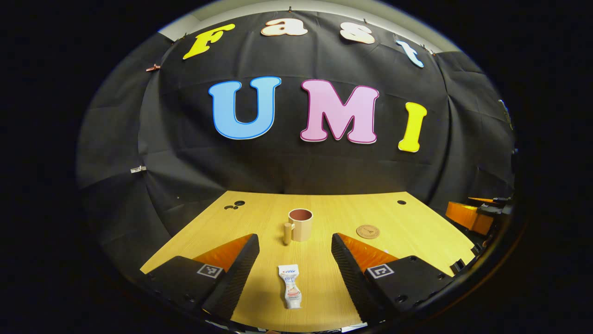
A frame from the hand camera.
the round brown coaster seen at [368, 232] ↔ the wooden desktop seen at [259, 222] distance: 40.4 cm
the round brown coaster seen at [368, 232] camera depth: 44.4 cm
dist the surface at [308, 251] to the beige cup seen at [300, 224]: 10.0 cm
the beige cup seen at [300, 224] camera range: 40.4 cm
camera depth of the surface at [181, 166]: 61.9 cm
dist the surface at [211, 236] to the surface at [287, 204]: 37.1 cm
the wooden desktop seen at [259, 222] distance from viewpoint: 51.7 cm
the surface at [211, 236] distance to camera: 40.2 cm
